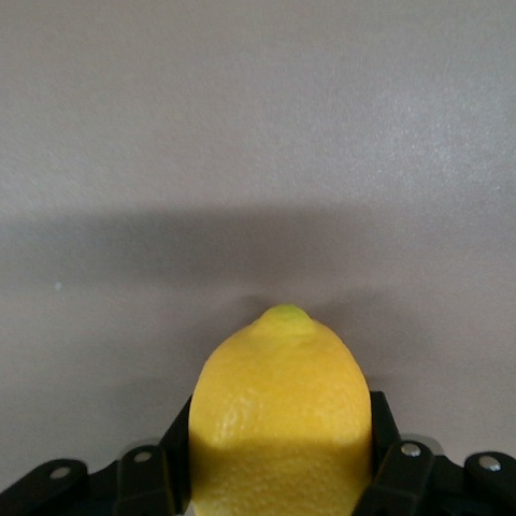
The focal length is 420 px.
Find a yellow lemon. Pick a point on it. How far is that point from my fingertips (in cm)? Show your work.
Where the fingertips would meet: pixel (287, 411), depth ≈ 16.4 cm
Yellow lemon: pixel (282, 405), depth ≈ 11.2 cm
Ahead = object depth - fingertip depth = 11.2 - 16.4 = -5.2 cm
Right of the fingertips ≈ 0.2 cm
Down from the fingertips ≈ -2.0 cm
Total distance = √(ahead² + right² + down²) = √((-5.2)² + 0.2² + (-2.0)²) = 5.6 cm
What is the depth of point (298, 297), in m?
0.16
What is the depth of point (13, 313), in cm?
16.6
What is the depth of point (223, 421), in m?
0.11
